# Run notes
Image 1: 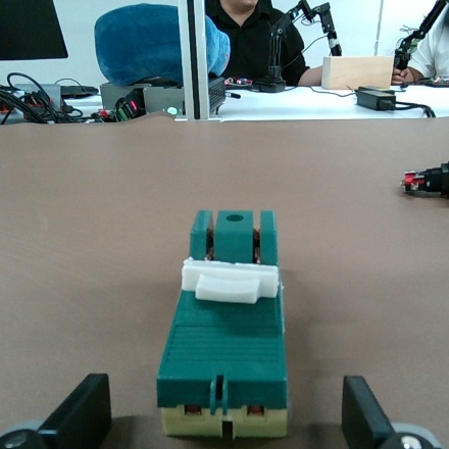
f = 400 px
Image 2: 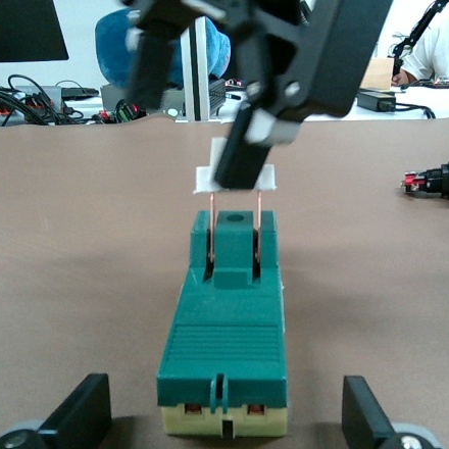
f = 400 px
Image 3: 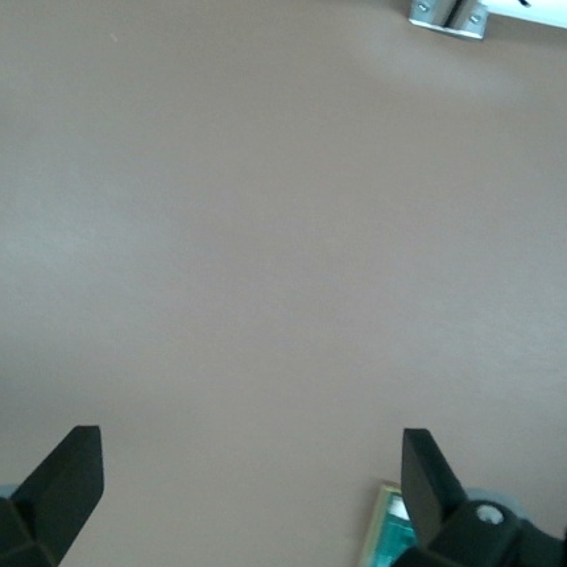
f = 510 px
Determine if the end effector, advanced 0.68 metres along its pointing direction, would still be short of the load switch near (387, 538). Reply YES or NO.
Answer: NO
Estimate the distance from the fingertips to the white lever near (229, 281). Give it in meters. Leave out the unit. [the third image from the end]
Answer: 0.052
